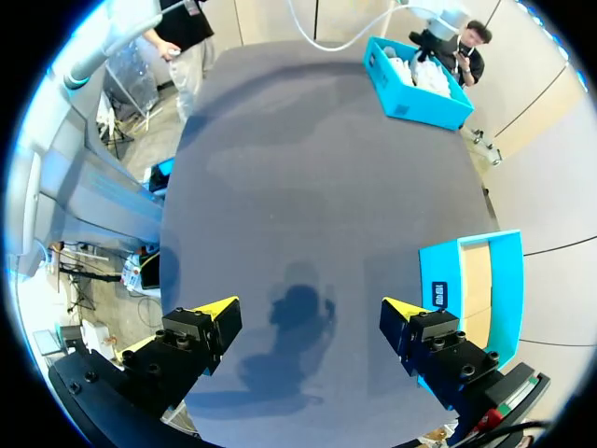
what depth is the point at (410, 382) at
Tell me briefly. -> I'd say 34.6 centimeters.
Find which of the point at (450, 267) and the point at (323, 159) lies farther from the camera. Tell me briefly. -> It's the point at (323, 159).
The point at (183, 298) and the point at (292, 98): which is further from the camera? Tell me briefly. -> The point at (292, 98) is the more distant one.
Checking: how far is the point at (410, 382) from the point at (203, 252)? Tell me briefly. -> Straight line: 61.4 centimeters.
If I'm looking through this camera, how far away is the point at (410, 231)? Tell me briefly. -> Its depth is about 43.0 centimeters.
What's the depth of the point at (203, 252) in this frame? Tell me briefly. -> 39.9 centimeters, roughly.
